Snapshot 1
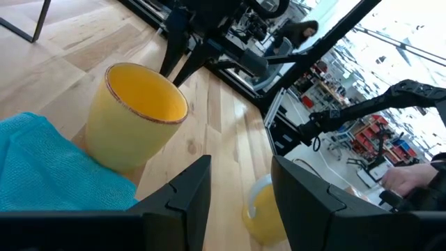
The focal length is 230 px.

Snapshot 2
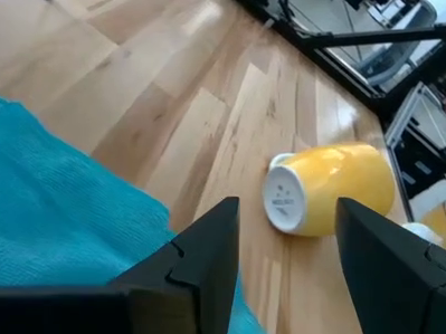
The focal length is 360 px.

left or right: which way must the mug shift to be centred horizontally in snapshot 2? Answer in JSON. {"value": "left"}
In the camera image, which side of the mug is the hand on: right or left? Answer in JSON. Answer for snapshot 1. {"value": "right"}
